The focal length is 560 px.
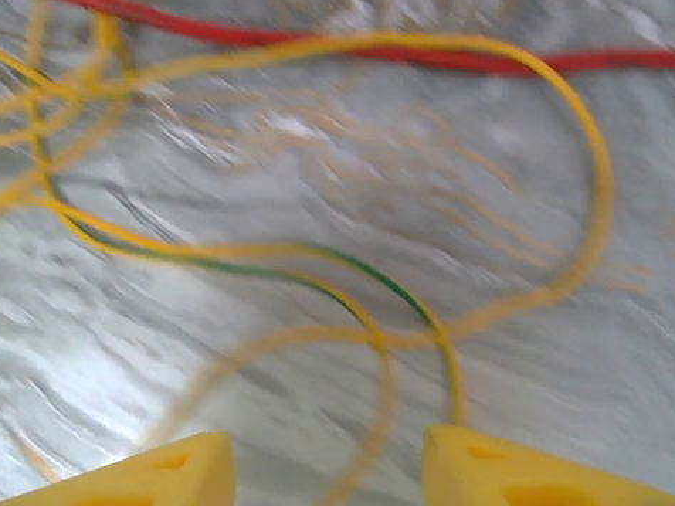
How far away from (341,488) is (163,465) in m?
0.041

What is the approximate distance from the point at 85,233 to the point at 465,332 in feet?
0.255

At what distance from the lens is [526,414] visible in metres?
0.103

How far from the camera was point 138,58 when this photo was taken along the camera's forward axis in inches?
4.30

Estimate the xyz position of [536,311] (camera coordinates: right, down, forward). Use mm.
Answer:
(36, 11, 103)

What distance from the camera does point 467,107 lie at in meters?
0.103

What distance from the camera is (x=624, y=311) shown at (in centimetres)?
10.1

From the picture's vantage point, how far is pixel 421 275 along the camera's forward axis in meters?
0.104

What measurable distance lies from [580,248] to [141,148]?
86 mm

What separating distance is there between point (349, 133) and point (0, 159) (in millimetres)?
73

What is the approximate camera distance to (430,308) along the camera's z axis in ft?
0.343

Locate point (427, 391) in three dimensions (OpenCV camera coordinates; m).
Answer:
(0.017, 0.026, 0.105)

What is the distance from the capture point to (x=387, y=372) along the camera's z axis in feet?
0.346

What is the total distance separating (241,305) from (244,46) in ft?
0.166

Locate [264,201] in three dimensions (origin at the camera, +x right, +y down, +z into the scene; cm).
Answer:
(-1.4, -1.0, 10.7)

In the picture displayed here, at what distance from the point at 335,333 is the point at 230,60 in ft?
0.187

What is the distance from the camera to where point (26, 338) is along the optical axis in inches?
4.43

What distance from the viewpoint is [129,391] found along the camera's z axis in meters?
0.111
